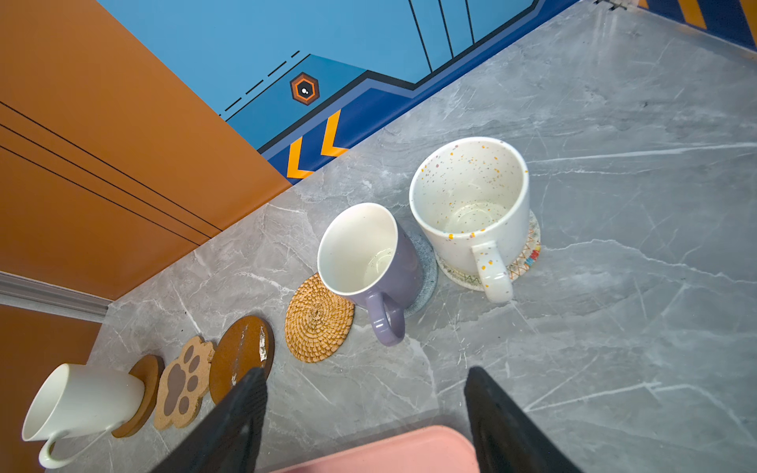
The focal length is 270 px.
In the wrist camera's image, what's the vertical gap between the tan paw-print coaster near x=185, y=385 and the gripper's pointing direction? I'd say 28.3 cm down.
How far are the pincers' tips from the brown coaster near x=319, y=312? The fingertips are 25.9 cm from the brown coaster near x=319, y=312.
State the distance between the gripper fingertips and the lavender mug near x=369, y=265. Estimated at 22.9 cm.
In the wrist camera image, what side-to-side and up-down translation aligns the tool tip with the speckled mug near x=469, y=186? Roughly 10.5 cm right and 0.2 cm up.
Is the gripper going to be short of the speckled mug near x=469, y=186 even after moving 10 cm in the direction it points? Yes.
With 10 cm more along my pointing direction, would I still be short of the tan paw-print coaster near x=185, y=385? Yes.
